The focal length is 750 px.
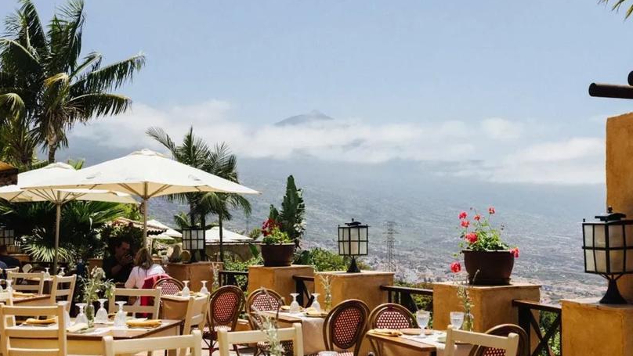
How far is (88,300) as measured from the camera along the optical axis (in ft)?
20.3

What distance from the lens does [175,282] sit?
9155 millimetres

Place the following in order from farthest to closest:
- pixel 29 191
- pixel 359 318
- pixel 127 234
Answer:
pixel 127 234
pixel 29 191
pixel 359 318

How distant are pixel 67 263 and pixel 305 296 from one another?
6.98 meters

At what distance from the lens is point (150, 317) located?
8.78 meters

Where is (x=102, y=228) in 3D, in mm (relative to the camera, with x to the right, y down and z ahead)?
(-4670, 1093, 16435)

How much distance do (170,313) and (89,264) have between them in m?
7.03

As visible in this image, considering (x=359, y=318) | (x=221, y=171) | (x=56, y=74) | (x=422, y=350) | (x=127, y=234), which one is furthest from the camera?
(x=221, y=171)

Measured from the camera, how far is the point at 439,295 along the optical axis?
6959 millimetres

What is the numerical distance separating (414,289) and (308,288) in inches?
102

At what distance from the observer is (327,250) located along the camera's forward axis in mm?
31044

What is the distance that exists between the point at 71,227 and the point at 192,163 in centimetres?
1661

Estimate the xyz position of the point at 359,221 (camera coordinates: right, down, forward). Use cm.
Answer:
(54, 53, 926)

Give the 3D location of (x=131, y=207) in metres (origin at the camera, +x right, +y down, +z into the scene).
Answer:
(-5.48, 0.88, 22.29)

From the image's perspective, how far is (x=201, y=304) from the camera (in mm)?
6779

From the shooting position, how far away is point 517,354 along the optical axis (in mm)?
5073

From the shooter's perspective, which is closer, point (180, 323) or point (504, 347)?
point (504, 347)

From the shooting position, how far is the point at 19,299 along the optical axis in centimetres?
844

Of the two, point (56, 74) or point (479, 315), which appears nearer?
point (479, 315)

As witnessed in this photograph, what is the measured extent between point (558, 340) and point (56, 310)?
15.1 ft

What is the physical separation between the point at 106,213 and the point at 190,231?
470cm

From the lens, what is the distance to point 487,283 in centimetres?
652

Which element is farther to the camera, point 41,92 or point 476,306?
point 41,92
